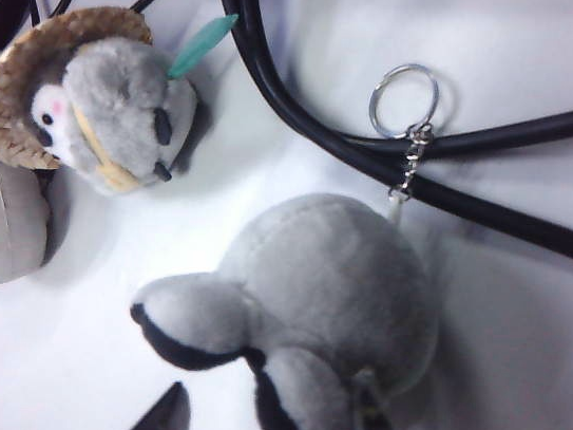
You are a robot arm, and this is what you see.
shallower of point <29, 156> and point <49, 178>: point <29, 156>
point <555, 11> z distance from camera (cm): 13.4
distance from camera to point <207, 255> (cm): 19.2
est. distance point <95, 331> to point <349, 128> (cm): 14.5
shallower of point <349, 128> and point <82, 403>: point <349, 128>
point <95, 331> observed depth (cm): 22.0
